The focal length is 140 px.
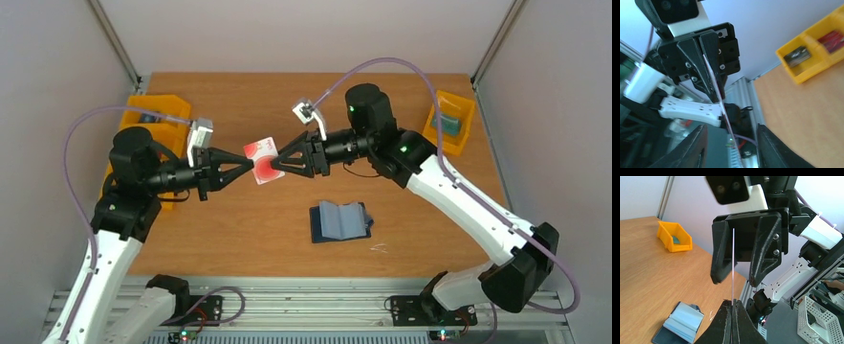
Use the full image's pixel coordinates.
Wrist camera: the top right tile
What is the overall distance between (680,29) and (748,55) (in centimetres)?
53.3

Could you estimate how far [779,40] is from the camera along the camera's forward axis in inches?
25.04

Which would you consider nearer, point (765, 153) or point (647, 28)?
point (765, 153)

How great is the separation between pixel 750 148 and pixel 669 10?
464mm

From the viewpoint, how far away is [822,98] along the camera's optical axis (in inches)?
16.67

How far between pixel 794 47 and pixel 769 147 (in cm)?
58.8

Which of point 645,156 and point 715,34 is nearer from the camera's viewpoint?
point 715,34

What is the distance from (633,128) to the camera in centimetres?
293.0

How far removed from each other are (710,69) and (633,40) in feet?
2.15

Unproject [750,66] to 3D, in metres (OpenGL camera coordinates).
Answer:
(0.099, 0.083, -0.721)

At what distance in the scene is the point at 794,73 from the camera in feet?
1.81

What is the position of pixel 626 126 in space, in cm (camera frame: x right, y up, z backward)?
(-219.1, -91.6, -286.1)

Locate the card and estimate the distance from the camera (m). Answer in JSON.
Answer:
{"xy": [712, 75], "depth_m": 0.124}

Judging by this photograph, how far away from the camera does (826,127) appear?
1.225 ft

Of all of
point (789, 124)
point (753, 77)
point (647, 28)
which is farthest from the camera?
point (753, 77)

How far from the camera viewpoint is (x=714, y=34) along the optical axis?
0.16m

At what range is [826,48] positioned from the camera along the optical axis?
1.674 feet

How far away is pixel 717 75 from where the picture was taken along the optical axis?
12.8 cm
